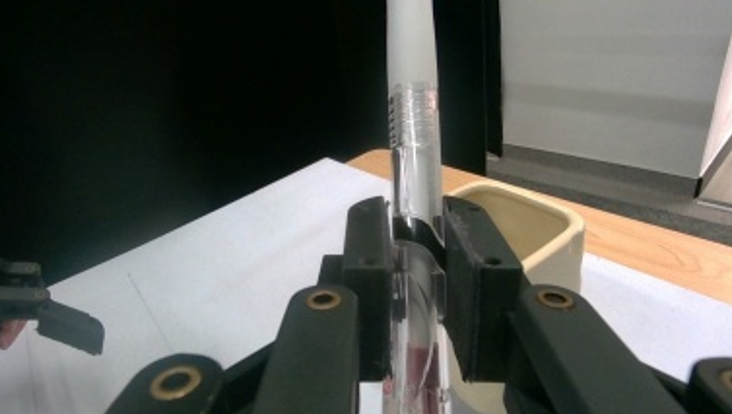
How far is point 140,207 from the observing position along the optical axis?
1.023 metres

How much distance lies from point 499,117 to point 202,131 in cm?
124.6

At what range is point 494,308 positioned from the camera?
74 mm

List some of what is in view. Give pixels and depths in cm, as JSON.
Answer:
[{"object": "cup", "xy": [538, 232], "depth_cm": 23.9}]

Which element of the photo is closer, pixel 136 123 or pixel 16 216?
pixel 16 216

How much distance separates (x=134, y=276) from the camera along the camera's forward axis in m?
0.437

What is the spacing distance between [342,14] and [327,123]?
1.090 ft

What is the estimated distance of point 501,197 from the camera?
255 millimetres

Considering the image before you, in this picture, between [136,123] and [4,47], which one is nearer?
[4,47]

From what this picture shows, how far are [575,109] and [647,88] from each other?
253mm

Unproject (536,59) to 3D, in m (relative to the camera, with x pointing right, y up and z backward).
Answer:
(0.653, 0.564, -1.593)

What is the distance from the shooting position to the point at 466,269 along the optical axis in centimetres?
7.7

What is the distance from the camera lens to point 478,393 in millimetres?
231

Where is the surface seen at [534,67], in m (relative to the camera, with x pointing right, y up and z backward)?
(0.654, 0.541, -1.615)

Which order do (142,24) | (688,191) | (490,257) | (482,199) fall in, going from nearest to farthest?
1. (490,257)
2. (482,199)
3. (142,24)
4. (688,191)

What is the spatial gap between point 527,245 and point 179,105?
985mm

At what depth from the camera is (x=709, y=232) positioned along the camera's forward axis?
126.5cm

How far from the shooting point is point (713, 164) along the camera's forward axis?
1467 millimetres
